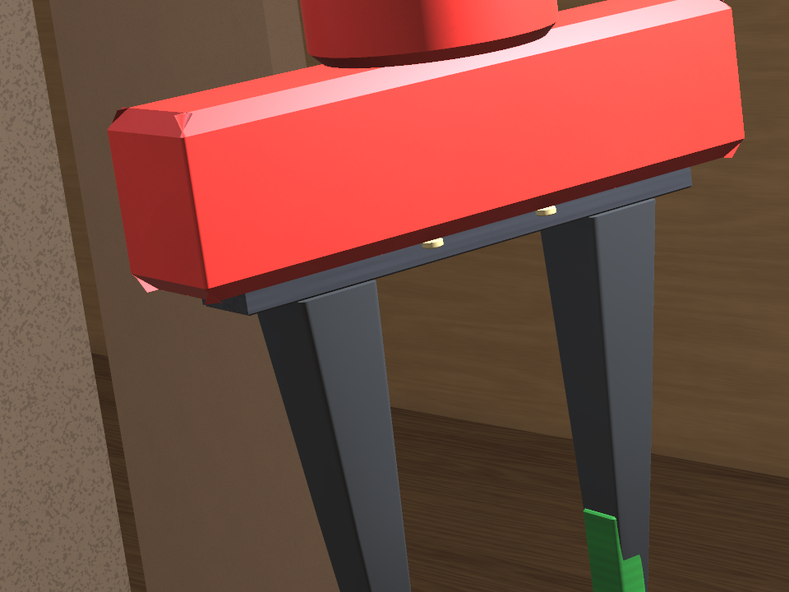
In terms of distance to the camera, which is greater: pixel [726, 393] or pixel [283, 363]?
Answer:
Pixel [726, 393].
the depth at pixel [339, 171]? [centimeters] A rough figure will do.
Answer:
50 cm.
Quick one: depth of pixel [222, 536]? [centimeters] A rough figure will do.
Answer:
294 cm.
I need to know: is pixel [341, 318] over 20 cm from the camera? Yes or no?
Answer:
Yes.
